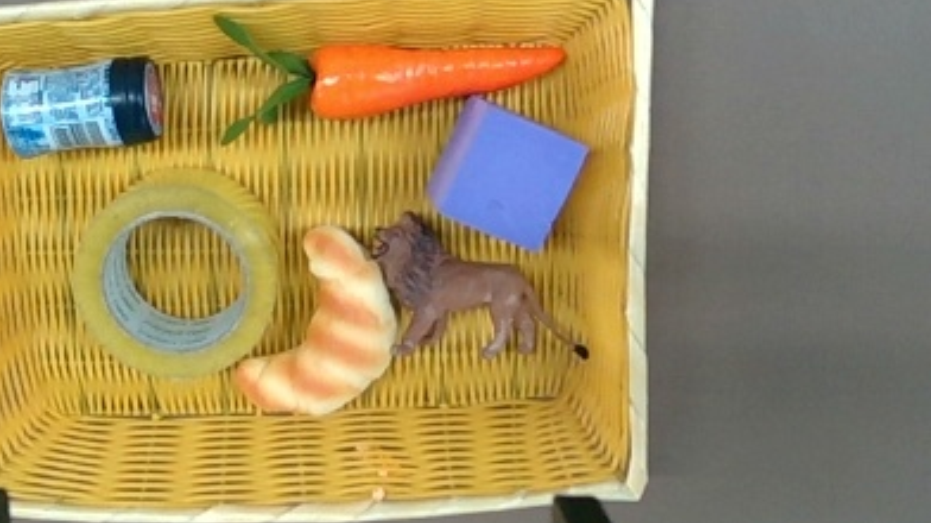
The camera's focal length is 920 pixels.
open gripper how much for the tape at pixel (157,343)? (in inches) Answer: 4.4 inches
Camera distance of the tape at pixel (157,343)? (in inches) Answer: 20.3 inches
What depth would a depth sensor at the camera report for the yellow basket at pixel (89,438)? (in inches) Answer: 21.8 inches
